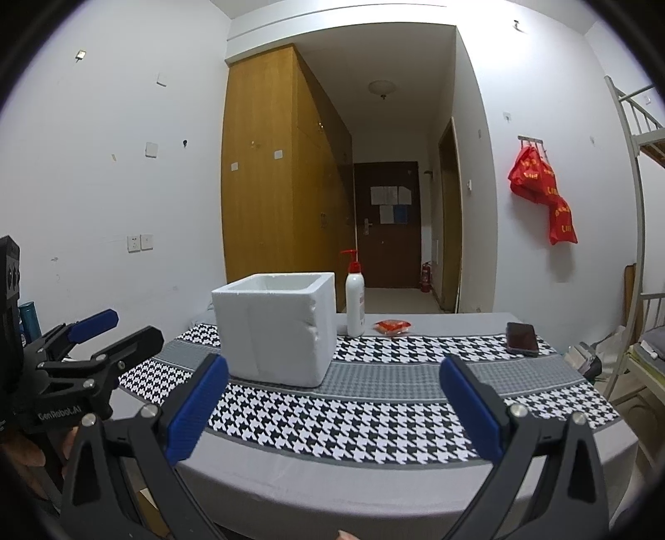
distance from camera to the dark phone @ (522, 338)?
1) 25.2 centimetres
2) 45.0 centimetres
2) 45.0 centimetres
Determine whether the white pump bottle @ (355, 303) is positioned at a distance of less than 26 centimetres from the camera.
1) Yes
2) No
2) No
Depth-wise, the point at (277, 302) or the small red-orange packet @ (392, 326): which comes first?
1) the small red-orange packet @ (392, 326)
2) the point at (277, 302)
2) the point at (277, 302)
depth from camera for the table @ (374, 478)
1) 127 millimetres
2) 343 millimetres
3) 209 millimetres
3) 209 millimetres
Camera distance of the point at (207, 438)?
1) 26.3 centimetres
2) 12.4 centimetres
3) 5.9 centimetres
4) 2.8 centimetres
1) 26.3 centimetres
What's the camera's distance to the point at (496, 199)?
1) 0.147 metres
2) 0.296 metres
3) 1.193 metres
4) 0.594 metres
3) 1.193 metres
